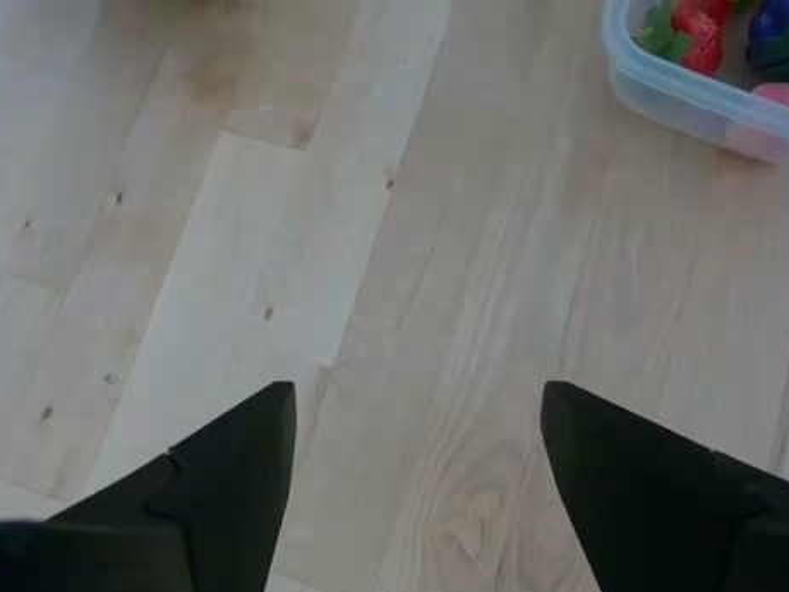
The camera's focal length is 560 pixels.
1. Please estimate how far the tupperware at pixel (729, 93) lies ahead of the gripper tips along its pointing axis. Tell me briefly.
That'd be 12.8 centimetres.
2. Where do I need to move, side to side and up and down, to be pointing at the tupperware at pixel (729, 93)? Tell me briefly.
Move 12.4 centimetres to the right and 6.3 centimetres up.
